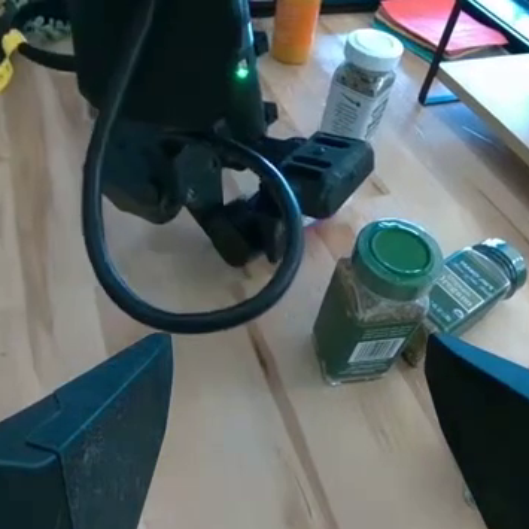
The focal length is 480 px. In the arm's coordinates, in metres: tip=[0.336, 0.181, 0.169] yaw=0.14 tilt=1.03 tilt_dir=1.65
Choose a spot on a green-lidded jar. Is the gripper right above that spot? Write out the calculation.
Green-lidded jar: pixel (374, 306)
Where the gripper would land: (244, 523)
Offset right in the picture ≈ 0.060 m
Offset up in the picture ≈ 0.086 m
Picture right, in the arm's axes = (cos(yaw), sin(yaw)) = (cos(0.14), sin(0.14)) = (0.990, 0.140)
Picture up, in the arm's axes = (-sin(yaw), cos(yaw)) = (-0.140, 0.990)
Move = offset right · picture right + offset up · picture up = 0.060 · (0.990, 0.140) + 0.086 · (-0.140, 0.990) = (0.047, 0.094) m
Target = tip + move = (0.336, 0.181) + (0.047, 0.094) = (0.383, 0.275) m
Distance to move = √(0.047² + 0.094²) = 0.105 m
Lined up (within 0.02 m)? 0.105 ≥ 0.02, so no
